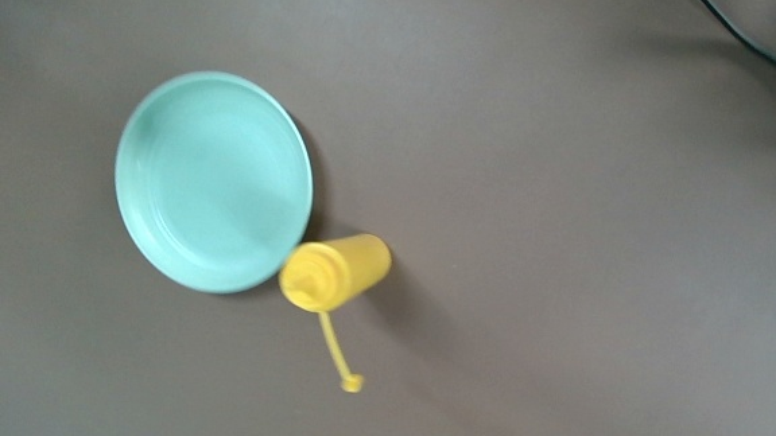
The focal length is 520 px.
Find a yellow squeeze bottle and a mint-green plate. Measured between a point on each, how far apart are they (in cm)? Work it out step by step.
Yellow squeeze bottle: pixel (325, 273), depth ~ 34.4 cm
Mint-green plate: pixel (213, 170), depth ~ 49.7 cm
Offset across the image ~ 17.2 cm
Depth offset = 49.7 - 34.4 = 15.3 cm
Straight-line distance = sqrt(offset across the image**2 + depth offset**2) = sqrt(17.2**2 + 15.3**2) = 23.0 cm
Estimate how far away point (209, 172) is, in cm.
49.9
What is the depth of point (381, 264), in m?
0.455
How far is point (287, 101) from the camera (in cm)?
48.4
